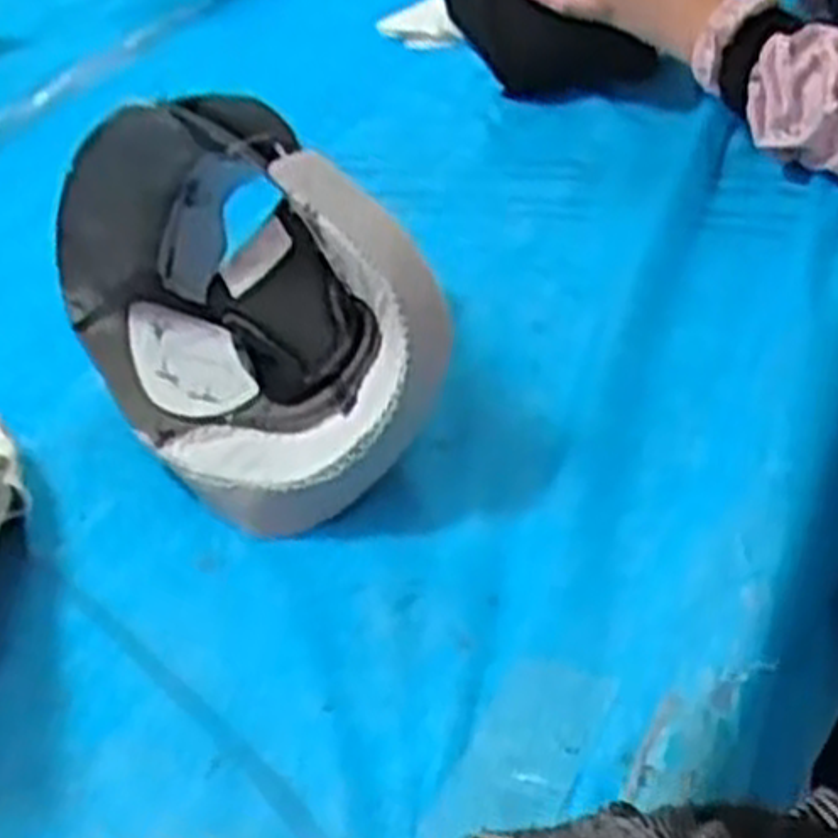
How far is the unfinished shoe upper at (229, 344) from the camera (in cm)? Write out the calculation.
Edges: (81, 143), (397, 461)
Physical span ≈ 21.8 cm
Span in the image = √((397 - 81)² + (461 - 143)²) = 448 px
Focal length ≈ 1300 px
Distance = focal length × physical span / span in the image = 1300 × 21.8 / 448 = 63.3 cm
